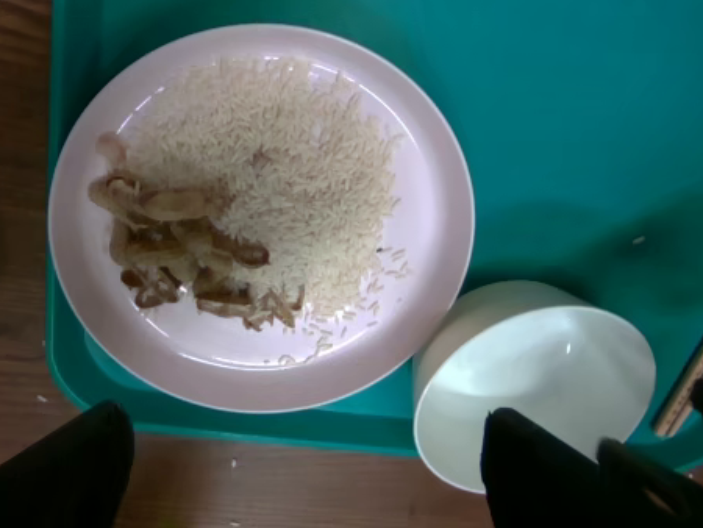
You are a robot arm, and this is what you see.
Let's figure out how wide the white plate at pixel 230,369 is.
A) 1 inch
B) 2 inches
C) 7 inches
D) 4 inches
C)
